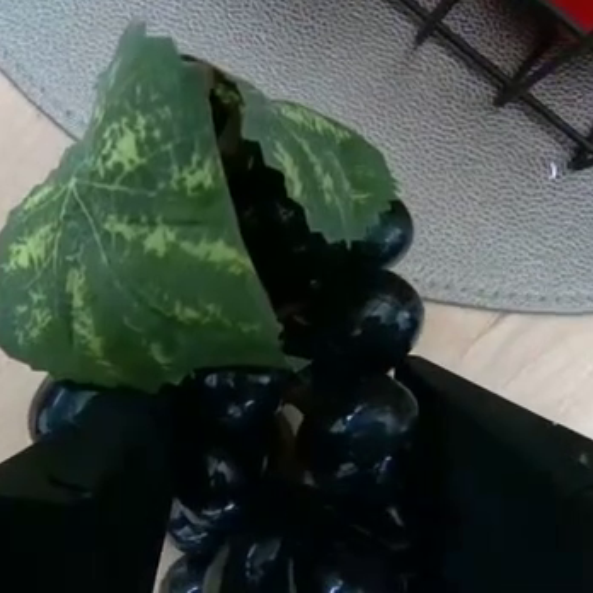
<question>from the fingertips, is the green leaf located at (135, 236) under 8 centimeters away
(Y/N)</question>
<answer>Y</answer>
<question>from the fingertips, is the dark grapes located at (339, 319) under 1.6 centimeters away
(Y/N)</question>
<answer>N</answer>
